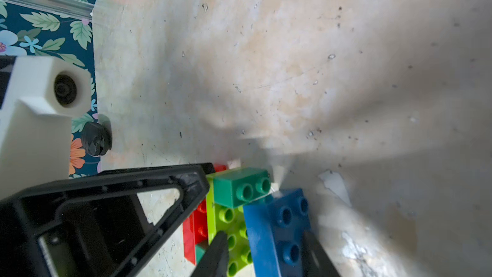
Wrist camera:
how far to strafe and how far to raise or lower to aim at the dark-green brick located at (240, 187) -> left by 0.01 m and up by 0.00 m
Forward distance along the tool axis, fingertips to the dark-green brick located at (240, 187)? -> 0.03 m
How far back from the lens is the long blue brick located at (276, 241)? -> 0.10 m
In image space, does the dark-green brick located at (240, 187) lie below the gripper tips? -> no
